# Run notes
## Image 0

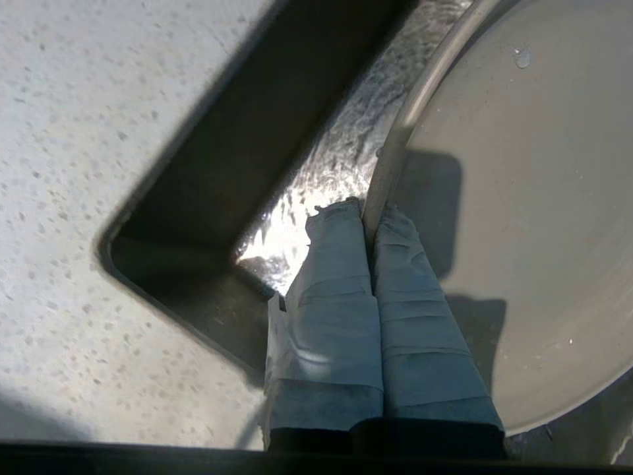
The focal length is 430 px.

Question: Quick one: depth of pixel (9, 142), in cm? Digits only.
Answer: 21.3

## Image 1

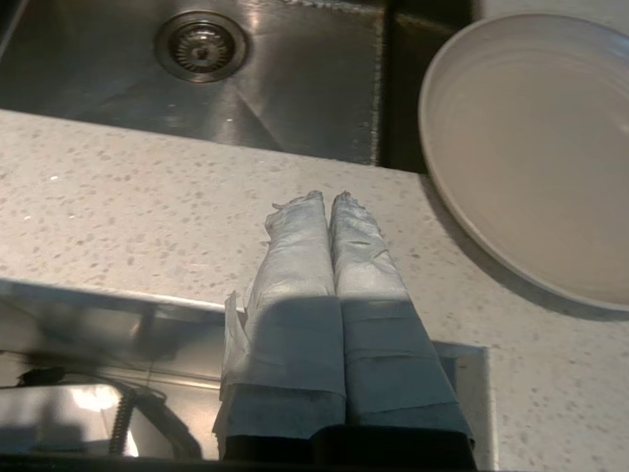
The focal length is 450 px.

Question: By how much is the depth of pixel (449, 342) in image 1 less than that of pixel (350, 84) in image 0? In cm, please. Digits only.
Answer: 19.2

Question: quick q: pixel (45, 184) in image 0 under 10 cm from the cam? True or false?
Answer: false

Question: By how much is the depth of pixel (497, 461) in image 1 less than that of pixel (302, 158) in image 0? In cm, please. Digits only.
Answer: 21.4

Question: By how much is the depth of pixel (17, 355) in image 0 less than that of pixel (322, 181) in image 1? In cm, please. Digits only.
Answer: 5.6

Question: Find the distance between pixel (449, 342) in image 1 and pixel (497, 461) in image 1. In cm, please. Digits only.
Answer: 6.0

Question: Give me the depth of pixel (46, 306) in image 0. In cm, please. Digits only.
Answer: 21.5

